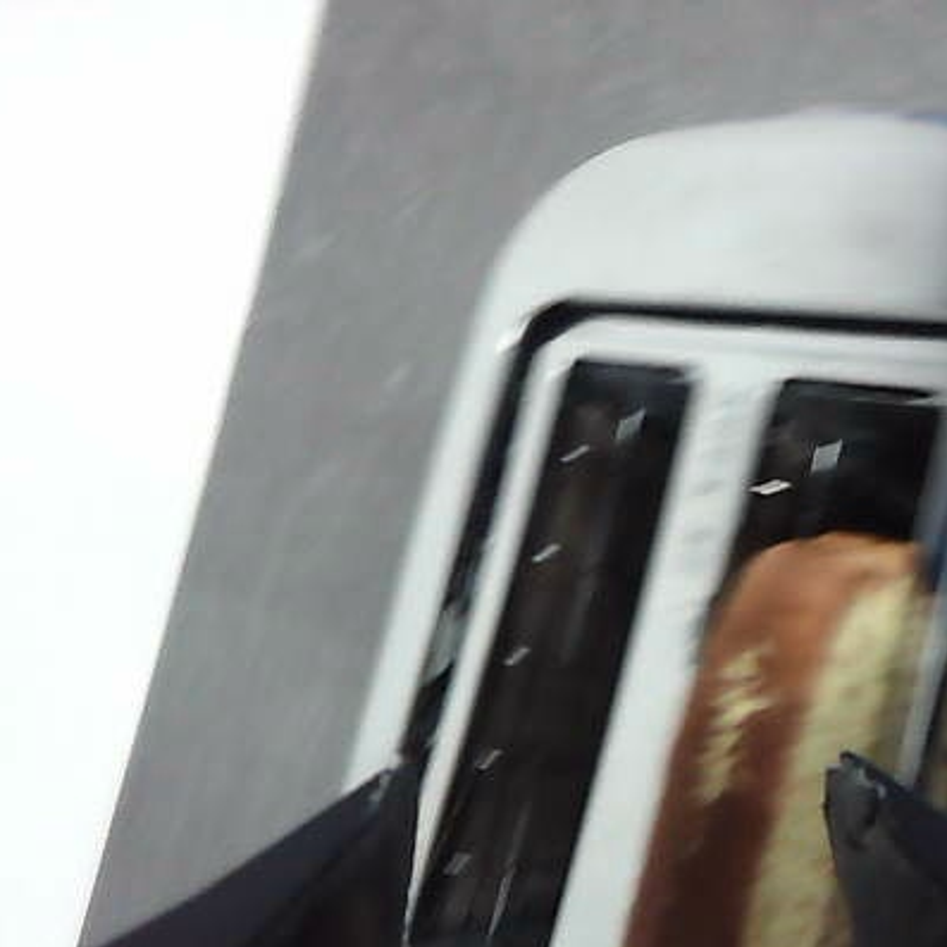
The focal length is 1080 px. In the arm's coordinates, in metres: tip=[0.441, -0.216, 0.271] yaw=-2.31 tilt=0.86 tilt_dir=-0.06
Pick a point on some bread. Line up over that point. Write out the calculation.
Bread: pixel (788, 814)
Going straight down, the gripper lands at: (711, 800)
Offset right in the image ≈ 0.007 m
Offset up in the image ≈ -0.002 m
Image right, in the arm's axes = (cos(yaw), sin(yaw)) = (cos(-2.31), sin(-2.31)) = (-0.674, -0.739)
Image up, in the arm's axes = (-sin(yaw), cos(yaw)) = (0.739, -0.674)
Move = offset right · image right + offset up · image up = 0.007 · (-0.674, -0.739) + (-0.002) · (0.739, -0.674) = (-0.006, -0.004) m
Goal = tip + move = (0.441, -0.216) + (-0.006, -0.004) = (0.435, -0.220) m
Distance to move = √((-0.006)² + (-0.004)²) = 0.007 m
Lined up before the move (within 0.02 m)? 0.007 < 0.02, so yes
